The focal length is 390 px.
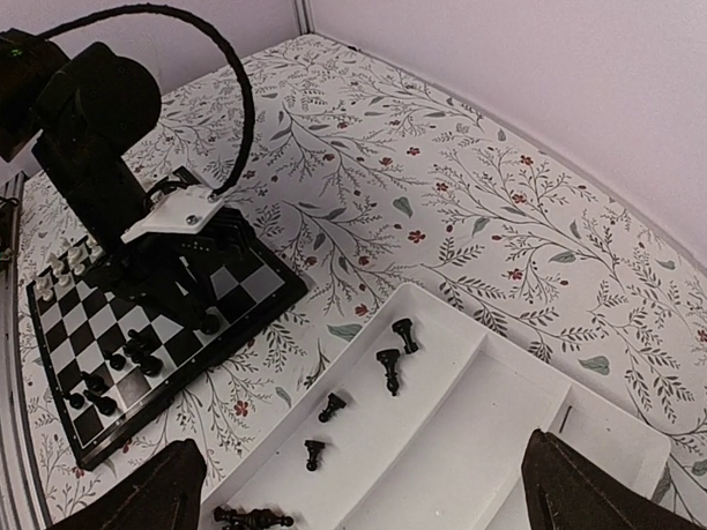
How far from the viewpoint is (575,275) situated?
350mm

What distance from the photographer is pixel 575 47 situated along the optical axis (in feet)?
1.20

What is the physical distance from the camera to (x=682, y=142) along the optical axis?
31.2 centimetres

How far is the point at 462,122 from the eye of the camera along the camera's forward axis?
51.3cm

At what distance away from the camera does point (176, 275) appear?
12.59 inches

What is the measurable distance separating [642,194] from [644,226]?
50 mm

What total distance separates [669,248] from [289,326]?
0.43m

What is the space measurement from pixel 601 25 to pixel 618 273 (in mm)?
274

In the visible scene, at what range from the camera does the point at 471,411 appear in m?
0.29

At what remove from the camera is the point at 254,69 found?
0.69m

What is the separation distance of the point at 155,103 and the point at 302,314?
0.727 feet

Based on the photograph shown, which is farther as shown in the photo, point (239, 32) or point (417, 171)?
point (239, 32)

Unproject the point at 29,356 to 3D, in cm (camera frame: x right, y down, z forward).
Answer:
(-39.1, 11.1, 35.6)

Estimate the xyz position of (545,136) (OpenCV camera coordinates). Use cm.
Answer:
(26.6, -17.7, 48.2)

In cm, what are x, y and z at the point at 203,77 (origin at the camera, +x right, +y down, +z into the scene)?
(-30.7, -38.3, 70.7)

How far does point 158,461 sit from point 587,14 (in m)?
0.51

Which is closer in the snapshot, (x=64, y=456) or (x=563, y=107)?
(x=64, y=456)

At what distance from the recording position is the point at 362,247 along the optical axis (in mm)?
399

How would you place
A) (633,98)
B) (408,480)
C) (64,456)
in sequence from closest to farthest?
(408,480), (64,456), (633,98)

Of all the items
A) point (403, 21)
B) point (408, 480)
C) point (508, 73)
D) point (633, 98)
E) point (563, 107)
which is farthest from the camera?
point (403, 21)

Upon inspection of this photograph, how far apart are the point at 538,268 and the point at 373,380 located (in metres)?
0.20

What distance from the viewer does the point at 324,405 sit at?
30.5 cm

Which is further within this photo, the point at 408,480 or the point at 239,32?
the point at 239,32
